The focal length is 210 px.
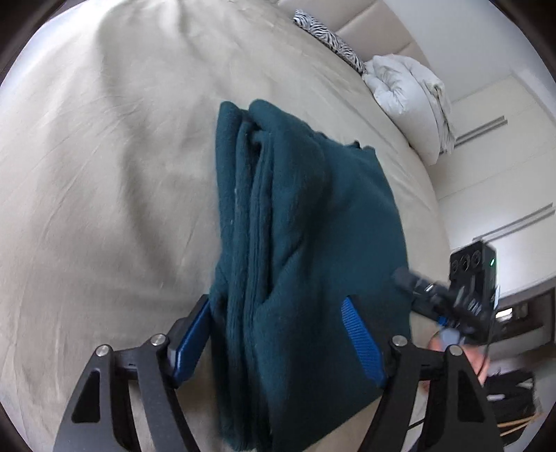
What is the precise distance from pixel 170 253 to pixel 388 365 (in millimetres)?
117

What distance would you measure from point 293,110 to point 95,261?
0.926ft

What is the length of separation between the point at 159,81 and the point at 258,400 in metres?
0.262

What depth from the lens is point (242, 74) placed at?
0.705 feet

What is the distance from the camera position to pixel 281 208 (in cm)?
13.2

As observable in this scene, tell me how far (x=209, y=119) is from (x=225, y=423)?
0.733 ft

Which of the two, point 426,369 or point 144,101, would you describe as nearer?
point 426,369

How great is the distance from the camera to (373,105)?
744 mm

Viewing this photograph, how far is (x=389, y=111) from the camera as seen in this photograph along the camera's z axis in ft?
2.763

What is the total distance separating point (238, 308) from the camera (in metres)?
0.111

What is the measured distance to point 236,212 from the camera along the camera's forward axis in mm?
128

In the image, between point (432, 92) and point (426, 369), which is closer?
point (426, 369)

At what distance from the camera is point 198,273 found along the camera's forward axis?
0.387 feet

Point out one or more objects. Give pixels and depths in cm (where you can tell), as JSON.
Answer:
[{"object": "beige bed sheet", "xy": [104, 173], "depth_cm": 9.3}, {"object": "white duvet", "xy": [413, 97], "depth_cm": 73.9}, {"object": "teal fleece garment", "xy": [298, 236], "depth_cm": 13.5}, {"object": "zebra-print pillow", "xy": [326, 38]}]

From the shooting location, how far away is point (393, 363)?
6.2 centimetres

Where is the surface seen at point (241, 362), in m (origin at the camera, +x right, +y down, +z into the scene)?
(-0.020, 0.065, 0.105)

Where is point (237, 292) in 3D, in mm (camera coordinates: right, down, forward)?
(-22, 26, 113)

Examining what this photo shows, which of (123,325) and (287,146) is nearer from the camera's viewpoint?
(123,325)
